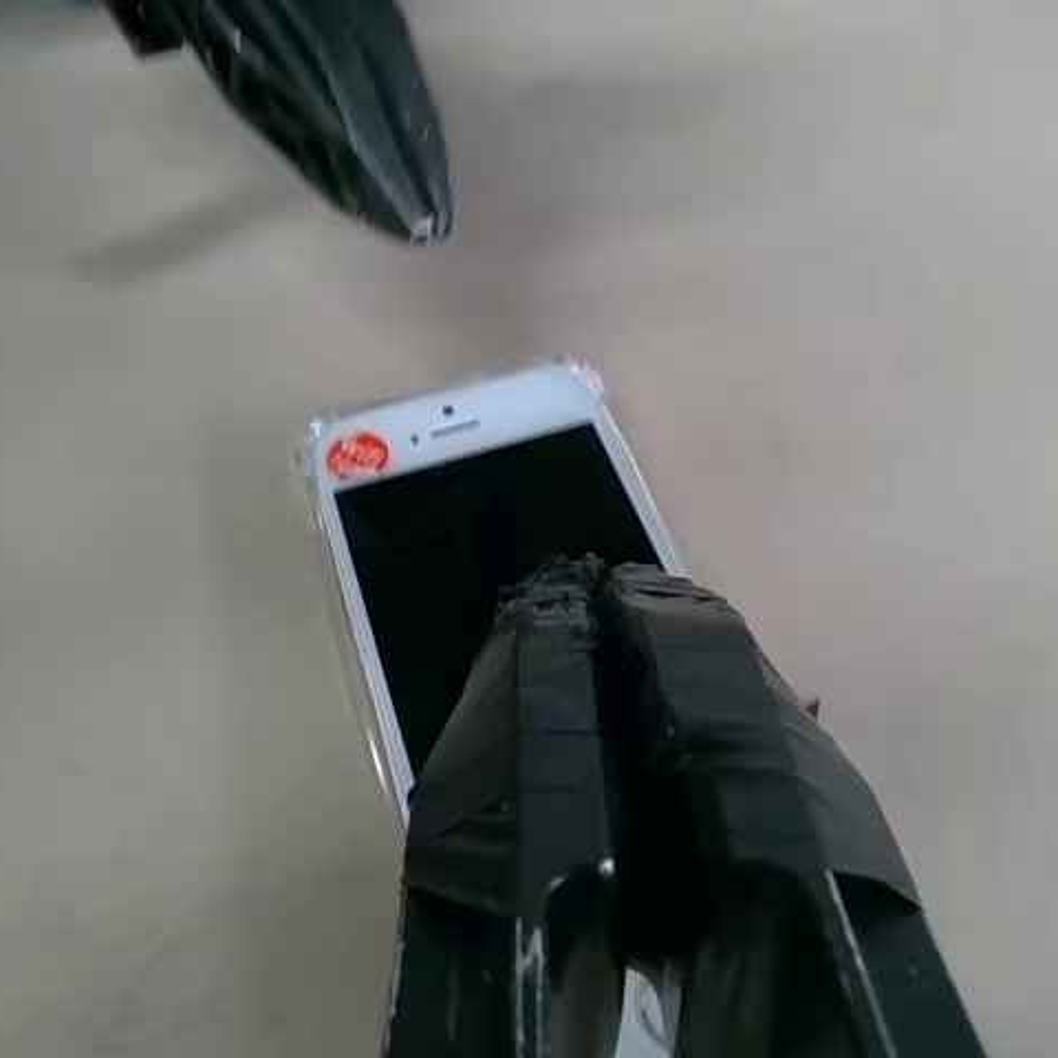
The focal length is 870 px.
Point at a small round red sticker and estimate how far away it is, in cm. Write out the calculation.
Position in the image: (362, 452)
Opposite edges: (326, 459), (390, 449)
Span in the image = sqrt((390 - 326)**2 + (459 - 449)**2) = 65 px
Real span ~ 1.2 cm
Distance from the camera = focal length * real span / span in the image = 870 * 1.2 / 65 = 16.1 cm
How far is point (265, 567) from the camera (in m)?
0.159
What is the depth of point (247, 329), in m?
0.182
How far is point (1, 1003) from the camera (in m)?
0.126
